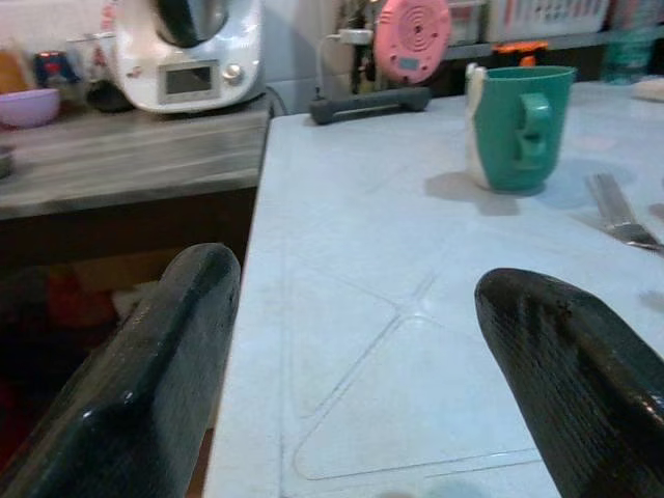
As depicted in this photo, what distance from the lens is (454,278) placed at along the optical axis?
25.5cm

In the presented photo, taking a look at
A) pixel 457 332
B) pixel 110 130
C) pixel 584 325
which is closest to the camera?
pixel 584 325

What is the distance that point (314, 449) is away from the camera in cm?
16.2

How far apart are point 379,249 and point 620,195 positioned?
201 mm

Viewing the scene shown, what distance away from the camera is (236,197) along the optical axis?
483 mm

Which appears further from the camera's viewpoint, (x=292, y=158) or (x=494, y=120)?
(x=292, y=158)

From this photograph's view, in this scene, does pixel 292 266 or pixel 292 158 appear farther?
pixel 292 158

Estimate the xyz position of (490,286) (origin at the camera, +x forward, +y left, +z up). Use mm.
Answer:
(98, -36, -9)

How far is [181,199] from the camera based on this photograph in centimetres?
47.8

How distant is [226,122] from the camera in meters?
0.731

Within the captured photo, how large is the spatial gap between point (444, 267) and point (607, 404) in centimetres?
20.8

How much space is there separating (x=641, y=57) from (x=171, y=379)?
950mm

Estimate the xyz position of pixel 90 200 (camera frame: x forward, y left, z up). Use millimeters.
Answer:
(466, 272, 52)

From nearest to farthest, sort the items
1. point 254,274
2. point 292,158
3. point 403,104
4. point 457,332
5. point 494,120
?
1. point 457,332
2. point 254,274
3. point 494,120
4. point 292,158
5. point 403,104

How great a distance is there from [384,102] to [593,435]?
0.666 metres

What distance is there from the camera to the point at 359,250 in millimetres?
296

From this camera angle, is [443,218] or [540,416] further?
[443,218]

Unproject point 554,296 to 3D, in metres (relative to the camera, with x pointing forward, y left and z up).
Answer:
(0.077, -0.040, -0.009)

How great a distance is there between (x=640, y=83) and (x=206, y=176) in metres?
0.665

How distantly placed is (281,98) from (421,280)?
94.7 centimetres

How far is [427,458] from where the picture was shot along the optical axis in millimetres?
155

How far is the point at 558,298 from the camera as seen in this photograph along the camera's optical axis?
0.076 metres

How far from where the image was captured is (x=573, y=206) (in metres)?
0.324
